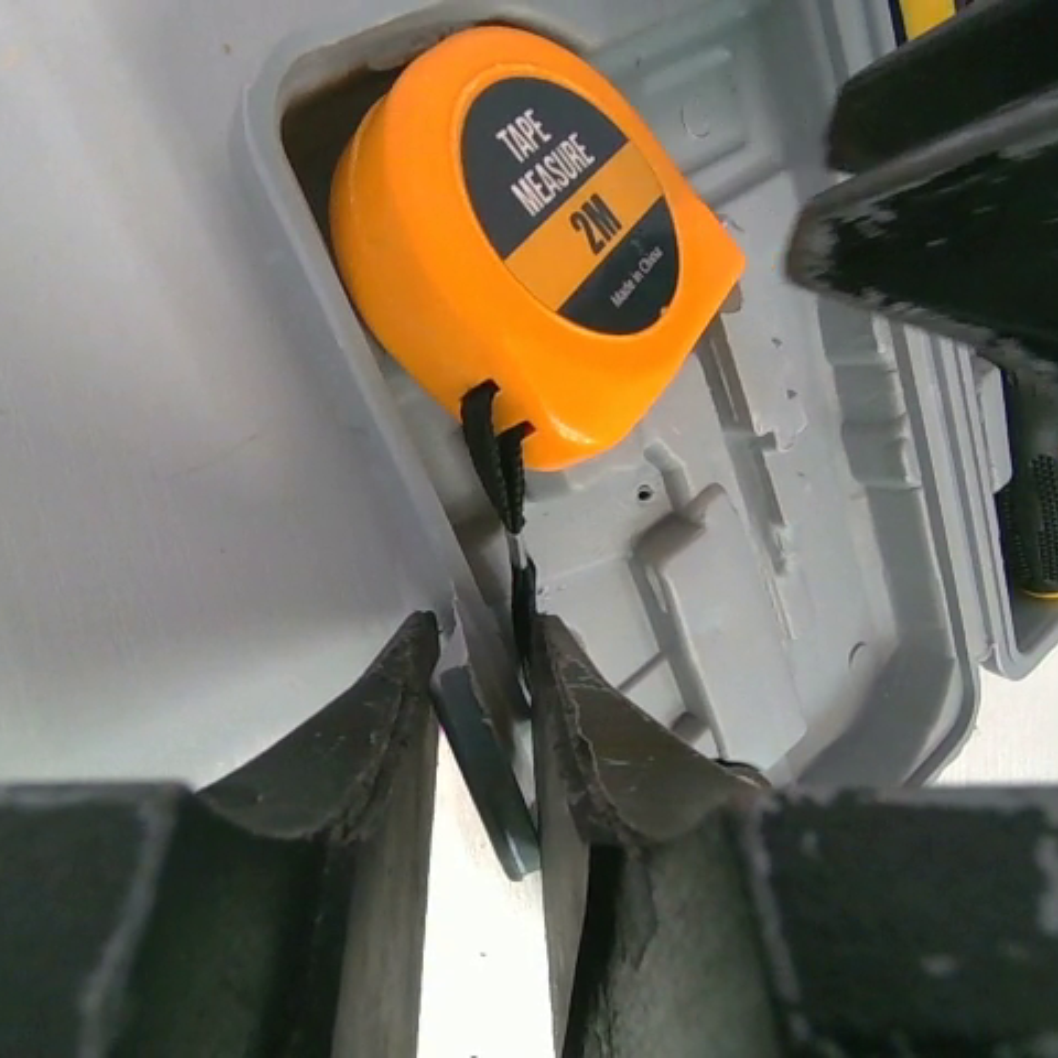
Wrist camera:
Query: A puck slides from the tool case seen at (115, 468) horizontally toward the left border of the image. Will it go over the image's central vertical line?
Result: No
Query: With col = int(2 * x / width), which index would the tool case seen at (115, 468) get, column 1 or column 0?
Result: Column 0
